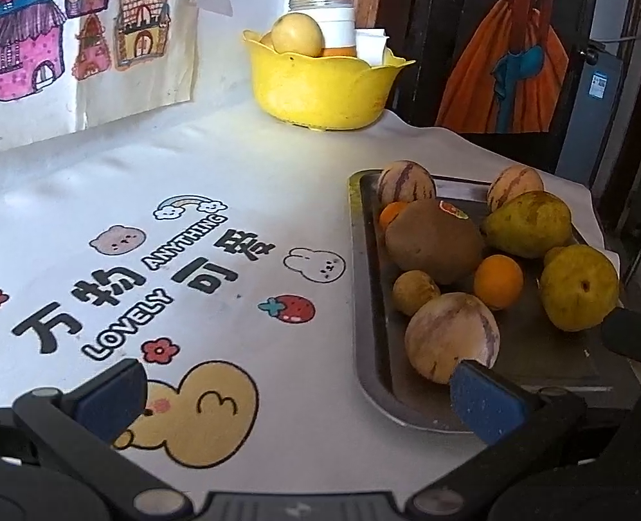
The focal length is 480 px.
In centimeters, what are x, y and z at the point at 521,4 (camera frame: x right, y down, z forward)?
(48.1, -59.4, 93.5)

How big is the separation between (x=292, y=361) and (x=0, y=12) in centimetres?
31.3

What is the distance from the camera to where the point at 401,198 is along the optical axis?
373mm

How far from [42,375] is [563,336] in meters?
0.29

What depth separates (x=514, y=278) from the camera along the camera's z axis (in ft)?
0.92

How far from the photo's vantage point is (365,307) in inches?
10.15

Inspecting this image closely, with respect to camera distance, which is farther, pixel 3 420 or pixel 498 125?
pixel 498 125

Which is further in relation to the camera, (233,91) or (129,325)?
(233,91)

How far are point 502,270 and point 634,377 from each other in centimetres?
11.3

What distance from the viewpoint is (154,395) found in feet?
0.64

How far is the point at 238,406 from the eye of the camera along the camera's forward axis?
0.20 metres

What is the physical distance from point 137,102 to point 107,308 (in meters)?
0.27

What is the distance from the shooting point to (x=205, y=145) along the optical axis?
470mm

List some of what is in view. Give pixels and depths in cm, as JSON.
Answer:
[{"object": "sticker", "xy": [453, 210], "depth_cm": 29.9}, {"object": "yellow bowl", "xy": [320, 84], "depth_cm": 49.7}, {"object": "metal tray", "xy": [545, 361], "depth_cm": 25.5}]

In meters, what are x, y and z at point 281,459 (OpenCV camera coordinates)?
(-0.015, 0.080, 0.181)

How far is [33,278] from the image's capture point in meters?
0.24

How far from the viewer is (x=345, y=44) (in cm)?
52.0

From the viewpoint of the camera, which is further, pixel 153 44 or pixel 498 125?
pixel 498 125
